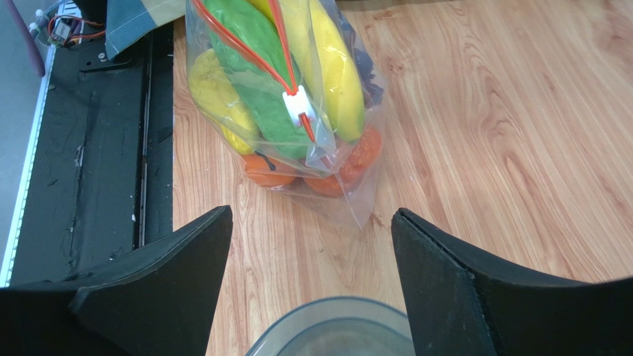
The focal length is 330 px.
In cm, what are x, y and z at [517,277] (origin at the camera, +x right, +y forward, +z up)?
(4.5, 7.4, -2.2)

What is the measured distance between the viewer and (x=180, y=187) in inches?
13.70

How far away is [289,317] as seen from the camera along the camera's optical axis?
0.721ft

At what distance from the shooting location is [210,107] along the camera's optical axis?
0.242 m

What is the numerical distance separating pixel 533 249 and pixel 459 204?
0.077 meters

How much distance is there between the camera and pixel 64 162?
0.359m

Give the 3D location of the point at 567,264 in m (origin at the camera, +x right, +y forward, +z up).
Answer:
(0.232, 0.305, -0.080)

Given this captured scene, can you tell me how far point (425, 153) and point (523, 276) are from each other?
11.50 inches

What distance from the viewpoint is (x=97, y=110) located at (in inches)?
15.28

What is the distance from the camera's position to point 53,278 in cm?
30.8

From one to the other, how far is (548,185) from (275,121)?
0.949 feet

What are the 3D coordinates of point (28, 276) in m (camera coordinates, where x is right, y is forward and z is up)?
(-0.279, 0.309, -0.095)

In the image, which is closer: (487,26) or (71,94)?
(71,94)

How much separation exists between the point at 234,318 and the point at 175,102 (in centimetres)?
25.8

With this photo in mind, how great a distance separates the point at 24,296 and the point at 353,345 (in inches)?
9.32

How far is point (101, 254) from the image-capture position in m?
0.319

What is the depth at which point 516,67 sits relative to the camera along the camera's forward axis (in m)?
0.397

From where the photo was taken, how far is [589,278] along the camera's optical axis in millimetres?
299

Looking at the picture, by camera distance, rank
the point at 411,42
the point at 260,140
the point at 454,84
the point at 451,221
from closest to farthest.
the point at 260,140 → the point at 451,221 → the point at 454,84 → the point at 411,42

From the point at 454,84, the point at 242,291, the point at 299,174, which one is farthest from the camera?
the point at 454,84

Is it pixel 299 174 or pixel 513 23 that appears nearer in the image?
pixel 299 174

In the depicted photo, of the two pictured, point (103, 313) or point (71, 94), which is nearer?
point (103, 313)

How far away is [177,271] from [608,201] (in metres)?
0.403
